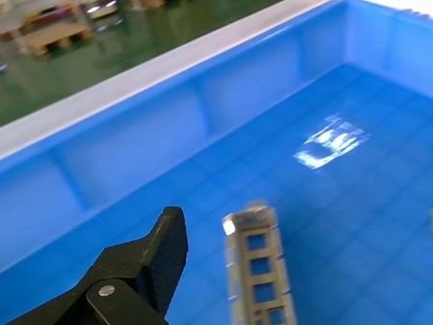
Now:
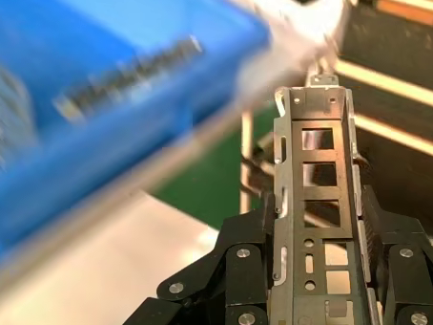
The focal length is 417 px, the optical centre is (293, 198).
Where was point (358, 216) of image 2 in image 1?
moved
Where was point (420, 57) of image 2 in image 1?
out of view
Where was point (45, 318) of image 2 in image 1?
out of view
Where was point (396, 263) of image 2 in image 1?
on the gripper
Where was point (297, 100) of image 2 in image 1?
moved
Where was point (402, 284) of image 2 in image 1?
on the gripper
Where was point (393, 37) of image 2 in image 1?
out of view
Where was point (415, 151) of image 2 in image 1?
out of view
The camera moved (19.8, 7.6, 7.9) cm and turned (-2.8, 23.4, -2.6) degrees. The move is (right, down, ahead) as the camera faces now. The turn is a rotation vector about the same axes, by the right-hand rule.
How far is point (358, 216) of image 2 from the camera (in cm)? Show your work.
Same point in image 1: it moved, so can't triangulate
Depth ≈ 15.0 cm
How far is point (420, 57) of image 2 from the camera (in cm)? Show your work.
Same point in image 1: out of view, so can't triangulate
Depth ≈ 120.7 cm
